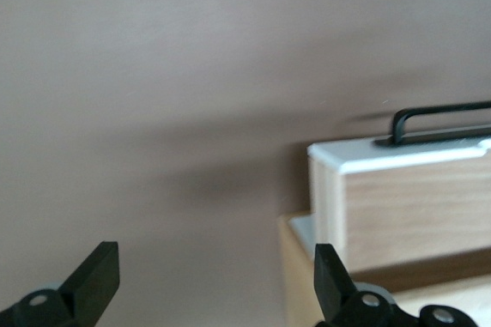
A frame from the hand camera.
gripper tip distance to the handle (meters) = 0.241
